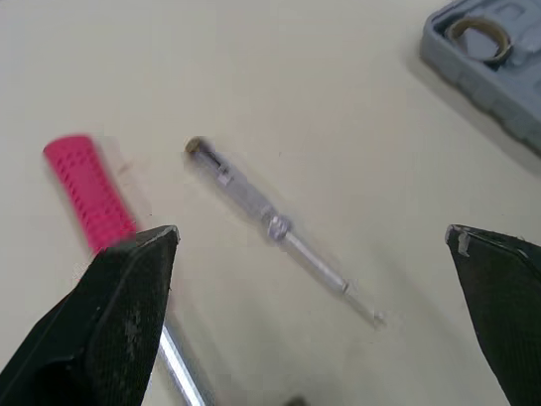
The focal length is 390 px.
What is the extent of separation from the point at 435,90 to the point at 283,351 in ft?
0.565

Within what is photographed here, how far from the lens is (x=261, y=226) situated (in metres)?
0.191

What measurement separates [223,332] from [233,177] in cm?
7.5

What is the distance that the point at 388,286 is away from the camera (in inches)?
7.02

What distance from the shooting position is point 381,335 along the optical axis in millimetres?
169

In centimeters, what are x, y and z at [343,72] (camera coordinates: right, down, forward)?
(4.5, -7.8, 23.5)

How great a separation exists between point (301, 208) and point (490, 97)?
13.0cm

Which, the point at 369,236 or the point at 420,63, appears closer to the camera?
the point at 369,236

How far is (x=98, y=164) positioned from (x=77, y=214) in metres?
0.028

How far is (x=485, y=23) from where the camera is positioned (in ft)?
0.786

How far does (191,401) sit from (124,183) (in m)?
0.108

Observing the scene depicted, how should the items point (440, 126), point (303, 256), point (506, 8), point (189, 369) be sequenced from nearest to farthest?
point (189, 369) < point (303, 256) < point (440, 126) < point (506, 8)

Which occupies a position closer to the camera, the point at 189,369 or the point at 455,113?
the point at 189,369

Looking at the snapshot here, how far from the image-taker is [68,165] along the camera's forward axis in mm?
192

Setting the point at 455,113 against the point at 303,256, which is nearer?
the point at 303,256

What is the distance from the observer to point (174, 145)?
0.688 feet

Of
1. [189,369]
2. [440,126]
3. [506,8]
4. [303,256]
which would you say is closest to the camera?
[189,369]

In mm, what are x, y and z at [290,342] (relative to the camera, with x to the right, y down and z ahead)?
(9, 60, 168)

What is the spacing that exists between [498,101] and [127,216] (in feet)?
0.685

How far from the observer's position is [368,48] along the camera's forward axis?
0.804 ft

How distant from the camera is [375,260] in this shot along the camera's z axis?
18.4cm

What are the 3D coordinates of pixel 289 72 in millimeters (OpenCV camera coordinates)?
(12, -78, 235)

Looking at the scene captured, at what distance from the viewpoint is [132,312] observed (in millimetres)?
72
